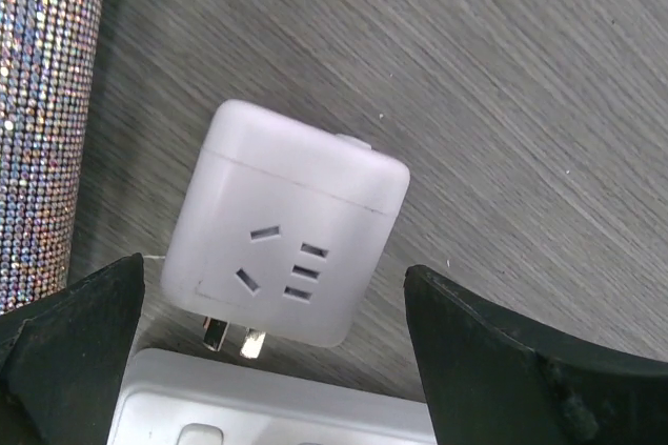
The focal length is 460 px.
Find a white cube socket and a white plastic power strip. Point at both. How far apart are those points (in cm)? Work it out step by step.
White cube socket: at (296, 195), depth ≈ 11.7 cm
White plastic power strip: at (208, 413), depth ≈ 15.7 cm
Gap in the image plane ≈ 7.9 cm
Depth gap = 15.7 − 11.7 = 4.0 cm
Straight-line distance = √(gap in the image plane² + depth gap²) = √(7.9² + 4.0²) = 8.9 cm
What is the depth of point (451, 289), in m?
0.114
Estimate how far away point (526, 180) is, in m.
0.190
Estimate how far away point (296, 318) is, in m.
0.126
